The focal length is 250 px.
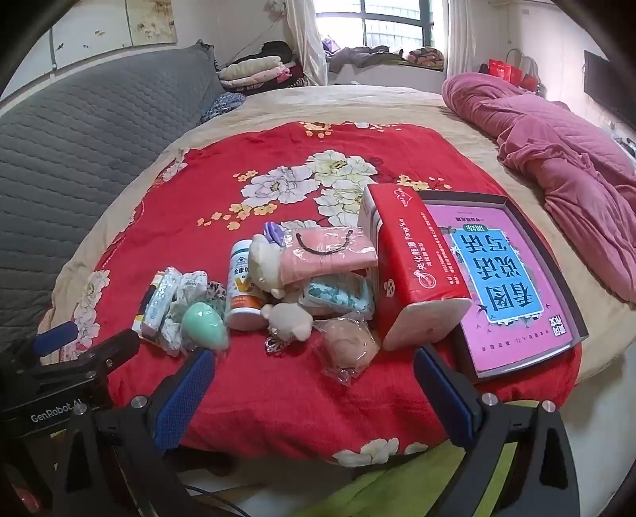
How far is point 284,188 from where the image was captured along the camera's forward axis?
460mm

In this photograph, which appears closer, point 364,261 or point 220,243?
point 364,261

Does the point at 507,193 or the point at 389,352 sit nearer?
the point at 389,352

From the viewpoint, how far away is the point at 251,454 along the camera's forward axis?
21.1 centimetres

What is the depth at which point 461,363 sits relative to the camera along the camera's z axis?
0.207m

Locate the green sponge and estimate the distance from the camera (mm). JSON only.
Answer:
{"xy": [207, 326], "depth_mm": 234}

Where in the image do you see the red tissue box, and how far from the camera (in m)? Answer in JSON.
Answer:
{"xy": [410, 267], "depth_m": 0.202}

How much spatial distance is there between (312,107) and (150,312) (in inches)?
42.53

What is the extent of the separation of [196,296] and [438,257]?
0.845ft

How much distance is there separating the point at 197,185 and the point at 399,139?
0.546 metres

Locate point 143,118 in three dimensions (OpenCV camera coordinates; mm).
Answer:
(-747, -693, 687)

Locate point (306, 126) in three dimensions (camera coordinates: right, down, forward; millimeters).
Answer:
(-27, -442, 616)

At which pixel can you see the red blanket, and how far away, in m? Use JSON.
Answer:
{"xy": [278, 398], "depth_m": 0.209}

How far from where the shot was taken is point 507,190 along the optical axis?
0.432 meters

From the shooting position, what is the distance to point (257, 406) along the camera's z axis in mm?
205

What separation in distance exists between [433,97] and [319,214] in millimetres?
1517

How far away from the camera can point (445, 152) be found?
525mm

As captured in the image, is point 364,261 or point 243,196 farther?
point 243,196

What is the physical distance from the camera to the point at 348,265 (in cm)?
22.7

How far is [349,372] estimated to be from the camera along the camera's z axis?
0.200m
